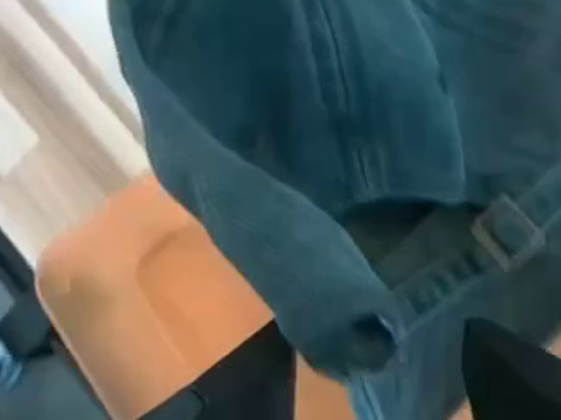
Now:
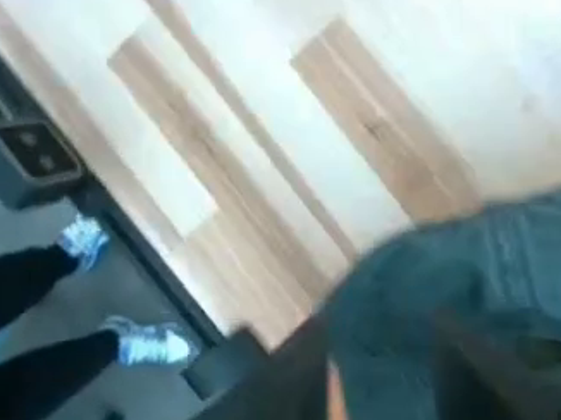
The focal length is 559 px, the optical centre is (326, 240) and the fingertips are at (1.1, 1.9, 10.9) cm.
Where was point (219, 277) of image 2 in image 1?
[32, 205]
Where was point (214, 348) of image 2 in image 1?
[24, 293]
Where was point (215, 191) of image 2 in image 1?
[30, 116]
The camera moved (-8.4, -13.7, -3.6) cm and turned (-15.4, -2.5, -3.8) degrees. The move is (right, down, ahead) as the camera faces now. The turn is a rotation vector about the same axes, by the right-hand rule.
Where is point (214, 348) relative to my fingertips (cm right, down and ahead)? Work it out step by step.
In image 1: (24, 293)
Lens distortion: small
With the camera's turn undone = (24, 293) rotated by (15.4, 2.5, 3.8) degrees = (53, 123)
Parallax in y = 123 - 348 = -225 px
Pixels from centre = 123 - 240 = -117 px
Depth = (focal length · move down - pixels from centre · move ahead) / parallax = (559 · (-13.7) - (-117) · (-3.6)) / (-225) = (-7658.3 - 421.2) / (-225) = -8079.5 / (-225) = 35.9 cm
Right of the camera = (x - centre x) · depth / focal length = (214 - 326) · 35.9 / 559 = -7.2 cm
Down from the camera = (y - centre y) · depth / focal length = (348 - 240) · 35.9 / 559 = 6.9 cm
From the fingertips = (right, down, depth) - fingertips = (-7.2, 6.9, 35.9) - (1.1, 1.9, 10.9) = (-8.3, 5.0, 25.0) cm
Between the fingers? no
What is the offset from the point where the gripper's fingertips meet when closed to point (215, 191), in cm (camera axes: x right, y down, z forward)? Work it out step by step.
In image 1: (30, 116)
Lens distortion: small
With the camera's turn undone = (30, 116) rotated by (15.4, 2.5, 3.8) degrees = (45, -72)
Parallax in y = -72 - 191 = -263 px
Pixels from centre = -72 - 240 = -312 px
Depth = (focal length · move down - pixels from centre · move ahead) / parallax = (559 · (-13.7) - (-312) · (-3.6)) / (-263) = (-7658.3 - 1123.2) / (-263) = -8781.5 / (-263) = 33.4 cm
Right of the camera = (x - centre x) · depth / focal length = (215 - 326) · 33.4 / 559 = -6.6 cm
Down from the camera = (y - centre y) · depth / focal length = (191 - 240) · 33.4 / 559 = -2.9 cm
From the fingertips = (right, down, depth) - fingertips = (-6.6, -2.9, 33.4) - (1.1, 1.9, 10.9) = (-7.7, -4.8, 22.5) cm
Between the fingers? no
